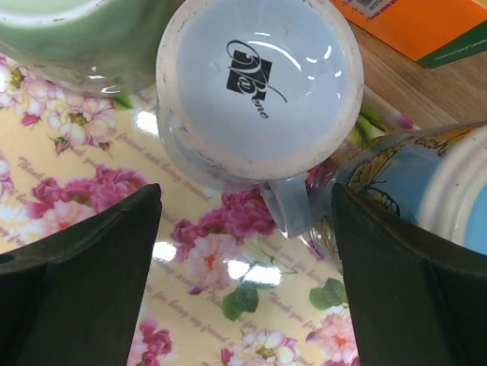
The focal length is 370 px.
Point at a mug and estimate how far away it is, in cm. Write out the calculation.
Position in the image: (259, 66)
Edges: (157, 54), (349, 131)
Apparent size = sqrt((349 - 157)^2 + (131 - 54)^2) = 207 px
True size: about 6.3 cm
Depth = focal length * true size / apparent size = 370 * 6.3 / 207 = 11.3 cm
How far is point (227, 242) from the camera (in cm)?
20.7
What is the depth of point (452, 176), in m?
0.10
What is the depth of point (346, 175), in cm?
16.7
